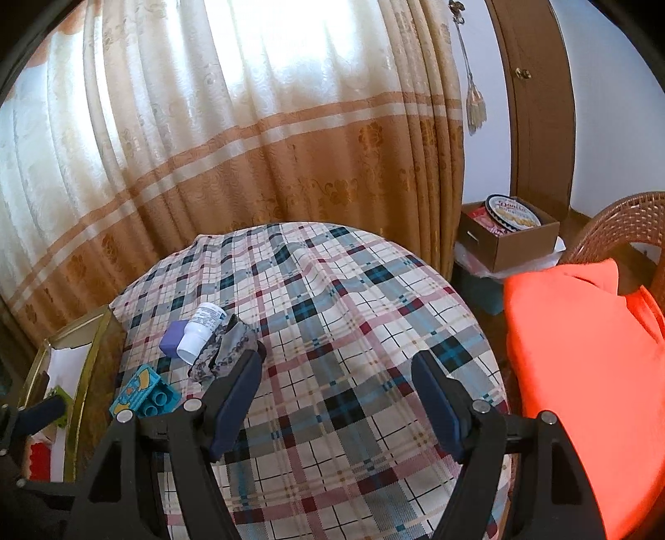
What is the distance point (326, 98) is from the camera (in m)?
0.503

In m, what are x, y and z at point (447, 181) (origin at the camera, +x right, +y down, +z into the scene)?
(0.333, -0.312, 0.660)

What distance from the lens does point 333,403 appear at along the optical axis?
155 mm

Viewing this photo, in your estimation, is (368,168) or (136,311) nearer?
(136,311)

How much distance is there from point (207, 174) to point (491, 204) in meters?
0.924

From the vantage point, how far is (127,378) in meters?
0.205

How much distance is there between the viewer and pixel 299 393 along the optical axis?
0.168m

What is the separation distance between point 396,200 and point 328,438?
0.694 m

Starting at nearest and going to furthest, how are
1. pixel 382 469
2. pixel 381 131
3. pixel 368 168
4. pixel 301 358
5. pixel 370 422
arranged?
1. pixel 382 469
2. pixel 370 422
3. pixel 301 358
4. pixel 381 131
5. pixel 368 168

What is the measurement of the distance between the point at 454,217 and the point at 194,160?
2.493ft

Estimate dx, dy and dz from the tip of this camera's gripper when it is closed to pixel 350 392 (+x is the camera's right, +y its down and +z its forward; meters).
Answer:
(0.009, 0.033, 0.029)

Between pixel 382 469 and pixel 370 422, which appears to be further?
pixel 370 422

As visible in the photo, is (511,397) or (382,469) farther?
(511,397)

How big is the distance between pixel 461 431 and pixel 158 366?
273 millimetres

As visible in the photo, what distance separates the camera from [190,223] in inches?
20.98

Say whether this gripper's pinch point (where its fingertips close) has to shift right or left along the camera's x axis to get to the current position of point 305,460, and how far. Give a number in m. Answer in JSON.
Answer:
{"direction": "left", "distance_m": 0.019}

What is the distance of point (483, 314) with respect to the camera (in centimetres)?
82.7

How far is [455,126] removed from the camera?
1.849 ft

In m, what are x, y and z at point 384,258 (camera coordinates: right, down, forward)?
(0.051, -0.029, 0.260)

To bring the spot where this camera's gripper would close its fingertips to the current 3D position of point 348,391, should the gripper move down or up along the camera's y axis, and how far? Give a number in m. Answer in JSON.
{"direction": "down", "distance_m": 0.033}

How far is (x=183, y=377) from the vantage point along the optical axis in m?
0.198

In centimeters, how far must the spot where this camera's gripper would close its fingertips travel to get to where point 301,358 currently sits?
7.1

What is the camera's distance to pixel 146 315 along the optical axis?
0.291 meters

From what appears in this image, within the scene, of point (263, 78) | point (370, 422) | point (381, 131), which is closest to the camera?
point (370, 422)

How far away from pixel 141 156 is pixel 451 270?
1.025 meters

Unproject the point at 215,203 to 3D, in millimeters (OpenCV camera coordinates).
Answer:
(-277, -192, 523)

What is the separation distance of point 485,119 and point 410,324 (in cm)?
98.7
